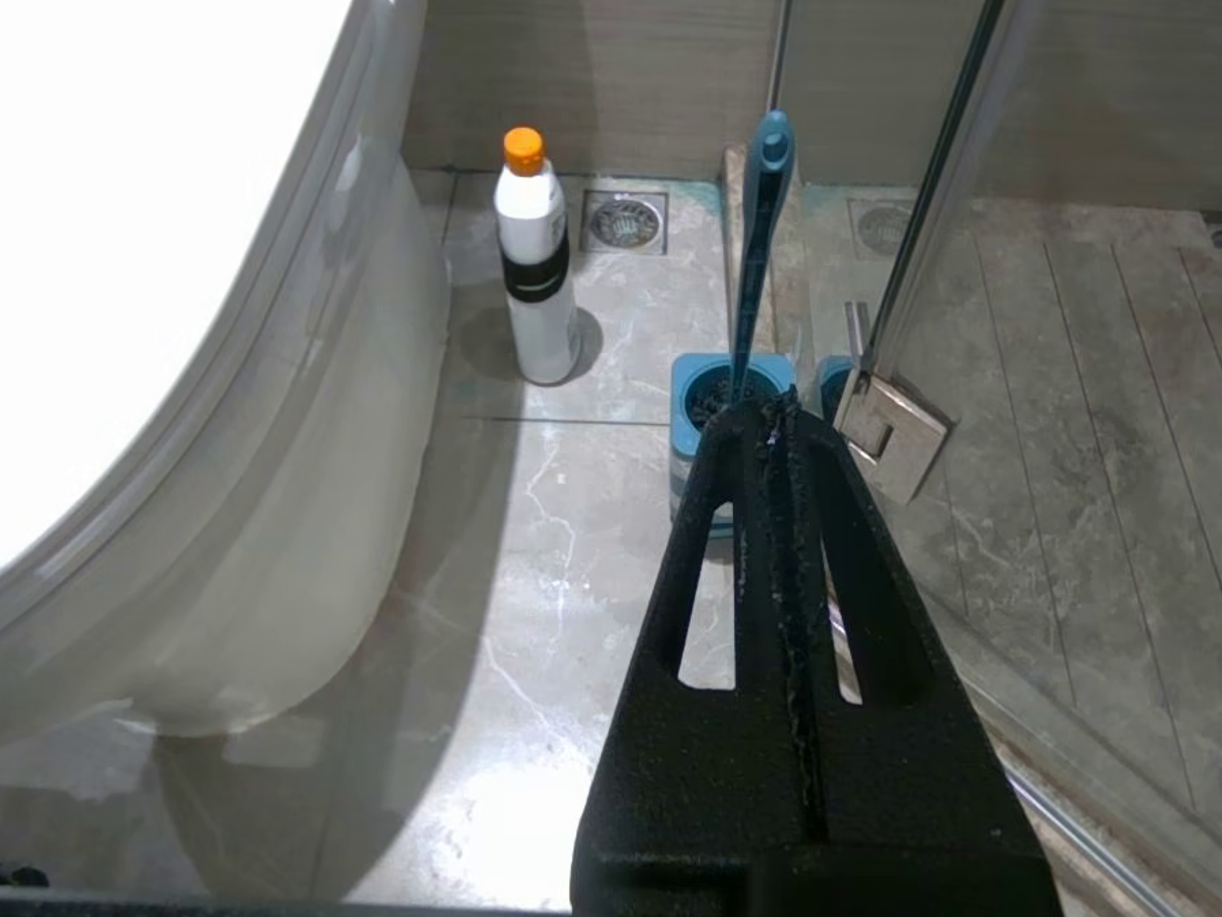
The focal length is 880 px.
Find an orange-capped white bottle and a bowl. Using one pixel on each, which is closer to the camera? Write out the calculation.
Orange-capped white bottle: at (534, 262), depth ~ 71.3 cm
Bowl: at (81, 324), depth ~ 38.9 cm
Comparison: 38.9 < 71.3
Closer: bowl
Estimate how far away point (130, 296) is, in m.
0.40
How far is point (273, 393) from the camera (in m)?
0.42
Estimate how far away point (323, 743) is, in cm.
67.7
